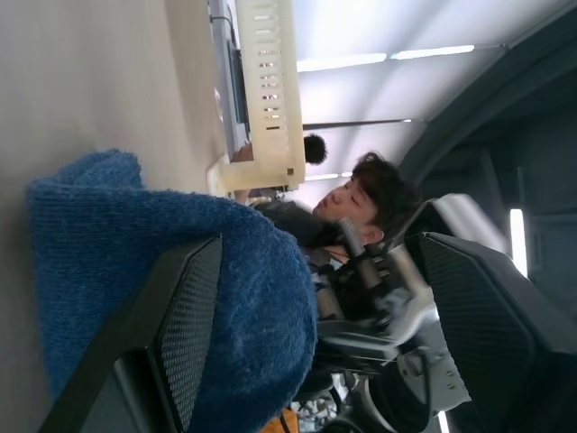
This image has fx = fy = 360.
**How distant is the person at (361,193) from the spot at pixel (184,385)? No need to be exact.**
87 centimetres

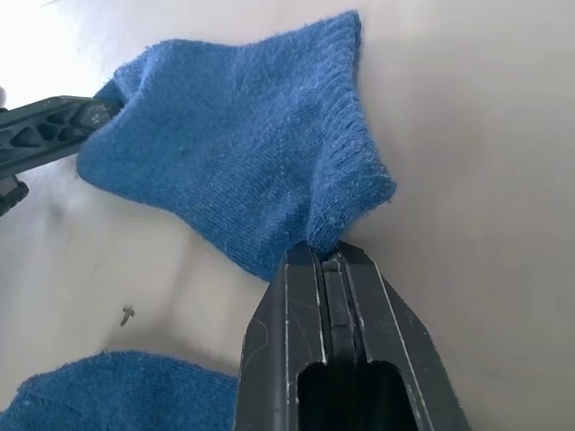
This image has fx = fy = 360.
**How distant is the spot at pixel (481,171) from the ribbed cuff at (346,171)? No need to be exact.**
4 centimetres

